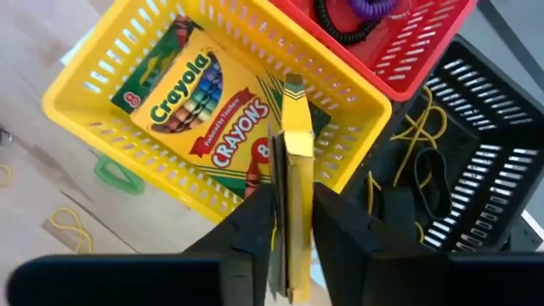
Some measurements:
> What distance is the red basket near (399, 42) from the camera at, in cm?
~20.8cm
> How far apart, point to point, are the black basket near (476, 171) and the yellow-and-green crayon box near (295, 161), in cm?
~20.9cm
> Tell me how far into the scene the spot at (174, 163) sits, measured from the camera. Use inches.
~6.6in
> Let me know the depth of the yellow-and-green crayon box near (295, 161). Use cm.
~8.8cm
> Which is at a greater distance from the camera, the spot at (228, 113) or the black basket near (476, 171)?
The black basket near (476, 171)
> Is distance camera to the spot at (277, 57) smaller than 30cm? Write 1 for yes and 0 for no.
1
